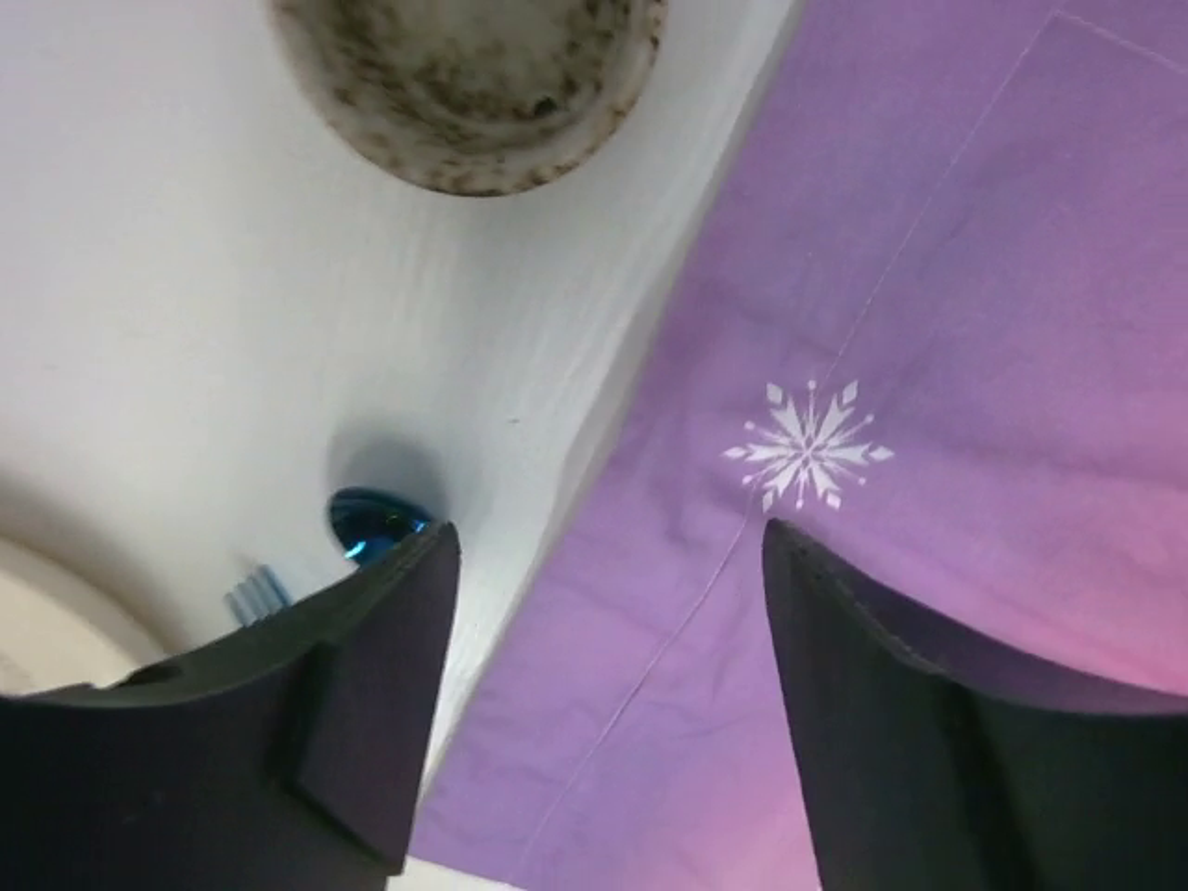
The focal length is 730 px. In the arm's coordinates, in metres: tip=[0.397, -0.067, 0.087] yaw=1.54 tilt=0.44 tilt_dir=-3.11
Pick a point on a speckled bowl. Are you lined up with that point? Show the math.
Speckled bowl: pixel (463, 75)
Spot straight below the gripper: (617, 423)
Error right in the image ≈ -0.034 m
Error up in the image ≈ 0.089 m
Image right, in the arm's axes = (cos(yaw), sin(yaw)) = (cos(1.54), sin(1.54)) = (0.031, 1.000)
Image up, in the arm's axes = (-sin(yaw), cos(yaw)) = (-1.000, 0.031)
Move = error right · image right + error up · image up = -0.034 · (0.031, 1.000) + 0.089 · (-1.000, 0.031) = (-0.090, -0.031) m
Target = tip + move = (0.397, -0.067) + (-0.090, -0.031) = (0.307, -0.098) m
Distance to move = √((-0.090)² + (-0.031)²) = 0.095 m
Lined up (within 0.02 m)? 0.095 ≥ 0.02, so no
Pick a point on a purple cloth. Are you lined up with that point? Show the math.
Purple cloth: pixel (929, 279)
Spot straight below the gripper: (617, 423)
Error right in the image ≈ 0.079 m
Error up in the image ≈ 0.041 m
Image right, in the arm's axes = (cos(yaw), sin(yaw)) = (cos(1.54), sin(1.54)) = (0.031, 1.000)
Image up, in the arm's axes = (-sin(yaw), cos(yaw)) = (-1.000, 0.031)
Move = error right · image right + error up · image up = 0.079 · (0.031, 1.000) + 0.041 · (-1.000, 0.031) = (-0.039, 0.080) m
Target = tip + move = (0.397, -0.067) + (-0.039, 0.080) = (0.358, 0.013) m
Distance to move = √((-0.039)² + 0.080²) = 0.089 m
Lined up (within 0.02 m)? 0.089 ≥ 0.02, so no
